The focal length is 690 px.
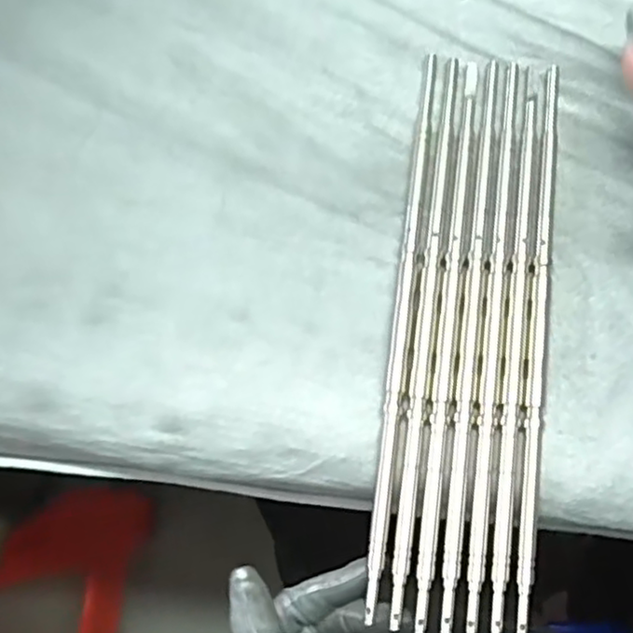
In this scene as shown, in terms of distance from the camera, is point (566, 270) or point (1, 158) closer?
point (566, 270)

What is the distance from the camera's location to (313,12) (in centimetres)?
36.5

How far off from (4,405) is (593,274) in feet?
0.87

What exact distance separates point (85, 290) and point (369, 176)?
0.459 feet

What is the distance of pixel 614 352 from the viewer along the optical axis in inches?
11.47

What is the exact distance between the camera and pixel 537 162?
0.33 m

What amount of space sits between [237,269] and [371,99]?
0.356ft

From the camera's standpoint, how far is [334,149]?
34.1 cm

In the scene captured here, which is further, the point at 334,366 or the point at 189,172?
the point at 189,172

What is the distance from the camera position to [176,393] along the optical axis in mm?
305

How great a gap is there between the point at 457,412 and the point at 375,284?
0.230 feet

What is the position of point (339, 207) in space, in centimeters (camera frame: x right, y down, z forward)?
(1.2, -5.0, 33.1)

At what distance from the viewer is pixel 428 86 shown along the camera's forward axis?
0.34 meters

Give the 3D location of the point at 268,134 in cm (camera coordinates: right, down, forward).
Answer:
(-2.2, -8.6, 34.5)

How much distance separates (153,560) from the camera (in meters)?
1.04

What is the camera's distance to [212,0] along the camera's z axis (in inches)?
14.66

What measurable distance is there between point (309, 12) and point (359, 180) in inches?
3.75

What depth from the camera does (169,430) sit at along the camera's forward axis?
302 millimetres

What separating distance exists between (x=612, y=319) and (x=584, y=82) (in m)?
0.12

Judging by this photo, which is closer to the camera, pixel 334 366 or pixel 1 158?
pixel 334 366

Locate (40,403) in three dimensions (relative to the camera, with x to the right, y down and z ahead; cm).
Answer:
(-11.5, 3.8, 30.9)
